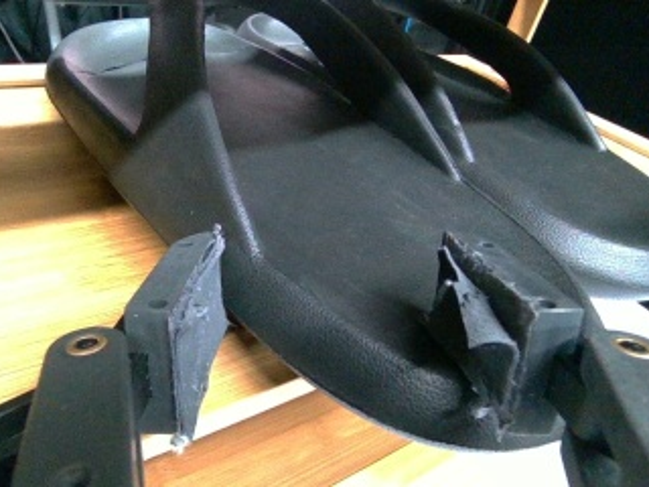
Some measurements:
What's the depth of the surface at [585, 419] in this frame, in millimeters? The camera is 66 millimeters from the surface at [585, 419].
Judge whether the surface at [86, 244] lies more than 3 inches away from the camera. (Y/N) Y
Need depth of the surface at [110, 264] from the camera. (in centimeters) 13.4 centimeters, roughly.
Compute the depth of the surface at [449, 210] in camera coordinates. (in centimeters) Looks like 13.5 centimeters.
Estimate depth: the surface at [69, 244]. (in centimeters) It's roughly 13.7 centimeters from the lens.
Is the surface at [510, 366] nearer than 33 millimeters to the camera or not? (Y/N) N
